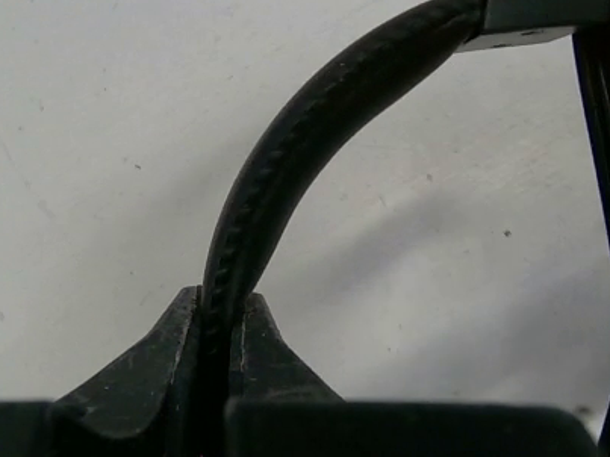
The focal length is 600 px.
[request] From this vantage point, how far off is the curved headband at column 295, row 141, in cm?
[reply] around 11.9cm
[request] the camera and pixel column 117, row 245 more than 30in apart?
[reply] no
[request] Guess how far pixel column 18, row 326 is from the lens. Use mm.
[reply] around 319mm
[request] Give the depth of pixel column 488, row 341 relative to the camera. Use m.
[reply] around 0.275m
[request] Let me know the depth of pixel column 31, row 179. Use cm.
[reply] around 32.9cm
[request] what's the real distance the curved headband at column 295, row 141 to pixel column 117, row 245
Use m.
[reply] around 0.220m
